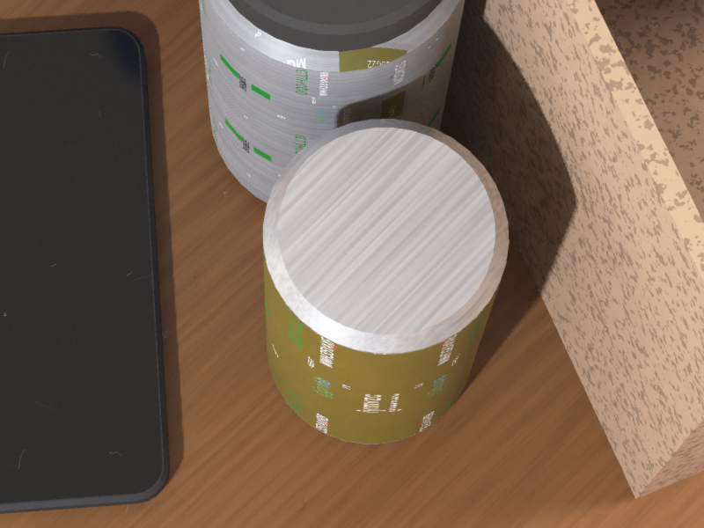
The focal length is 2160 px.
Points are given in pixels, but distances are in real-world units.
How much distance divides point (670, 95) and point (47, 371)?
224mm

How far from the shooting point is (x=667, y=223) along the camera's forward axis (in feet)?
1.75

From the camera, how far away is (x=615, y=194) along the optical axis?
56.7cm

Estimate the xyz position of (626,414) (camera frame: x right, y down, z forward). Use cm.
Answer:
(8.2, 4.5, 64.8)

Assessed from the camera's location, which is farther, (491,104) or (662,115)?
(662,115)

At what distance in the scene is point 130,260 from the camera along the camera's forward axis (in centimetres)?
68.8

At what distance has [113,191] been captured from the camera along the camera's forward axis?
694mm

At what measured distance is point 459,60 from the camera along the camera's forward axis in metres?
0.68

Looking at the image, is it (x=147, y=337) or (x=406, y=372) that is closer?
(x=406, y=372)

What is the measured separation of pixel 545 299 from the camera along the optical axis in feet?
2.27

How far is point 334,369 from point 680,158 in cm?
17.2

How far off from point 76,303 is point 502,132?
14.5cm

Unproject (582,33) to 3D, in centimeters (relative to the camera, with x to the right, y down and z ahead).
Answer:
(5.8, -5.8, 54.0)

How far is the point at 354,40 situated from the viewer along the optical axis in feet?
1.85

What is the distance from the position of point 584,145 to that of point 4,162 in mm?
211

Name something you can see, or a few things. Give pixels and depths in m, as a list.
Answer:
- can (379, 277): 0.570 m

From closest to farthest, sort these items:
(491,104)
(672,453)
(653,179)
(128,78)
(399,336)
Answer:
(653,179) < (399,336) < (672,453) < (491,104) < (128,78)

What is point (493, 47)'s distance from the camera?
0.63m
